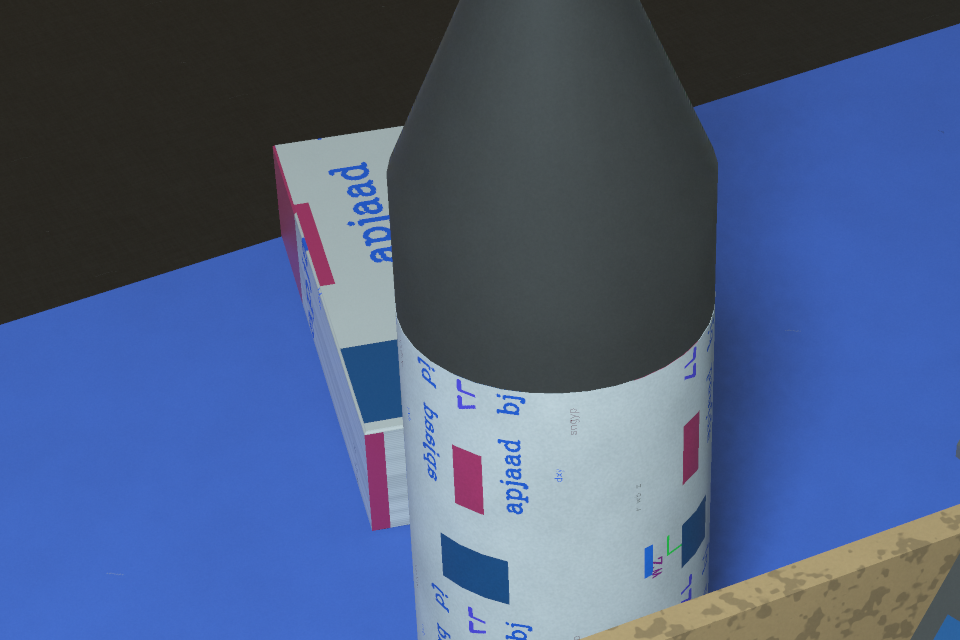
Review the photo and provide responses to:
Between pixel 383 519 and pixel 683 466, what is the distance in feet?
0.593

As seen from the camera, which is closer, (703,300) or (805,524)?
(703,300)

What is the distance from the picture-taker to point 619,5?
52.9 cm

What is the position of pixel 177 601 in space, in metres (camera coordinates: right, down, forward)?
(-0.089, 0.083, 0.726)

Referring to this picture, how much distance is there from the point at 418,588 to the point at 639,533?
6.9cm

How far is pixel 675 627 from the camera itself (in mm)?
462

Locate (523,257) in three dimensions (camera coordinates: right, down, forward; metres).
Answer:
(0.009, -0.014, 0.534)

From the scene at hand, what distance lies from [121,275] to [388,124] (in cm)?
31.8

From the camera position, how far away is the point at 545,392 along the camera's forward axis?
0.554 metres

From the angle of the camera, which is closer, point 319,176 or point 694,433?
point 694,433

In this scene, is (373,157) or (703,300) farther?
(373,157)

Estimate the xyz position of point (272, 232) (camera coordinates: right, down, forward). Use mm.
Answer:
(-178, -75, 2113)

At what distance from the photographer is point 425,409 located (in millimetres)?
578

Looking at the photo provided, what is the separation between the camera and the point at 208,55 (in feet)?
7.766

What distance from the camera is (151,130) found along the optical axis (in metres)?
2.258

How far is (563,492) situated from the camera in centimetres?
57.1

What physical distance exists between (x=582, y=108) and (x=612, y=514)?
104mm

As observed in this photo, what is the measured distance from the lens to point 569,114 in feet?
1.728

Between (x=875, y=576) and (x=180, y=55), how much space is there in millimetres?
1951

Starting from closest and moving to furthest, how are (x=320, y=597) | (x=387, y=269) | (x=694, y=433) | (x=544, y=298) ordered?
1. (x=544, y=298)
2. (x=694, y=433)
3. (x=320, y=597)
4. (x=387, y=269)

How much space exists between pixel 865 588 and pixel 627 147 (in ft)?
0.372

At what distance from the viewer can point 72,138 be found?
7.386ft

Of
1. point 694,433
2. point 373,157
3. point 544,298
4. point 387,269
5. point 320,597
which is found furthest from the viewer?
point 373,157
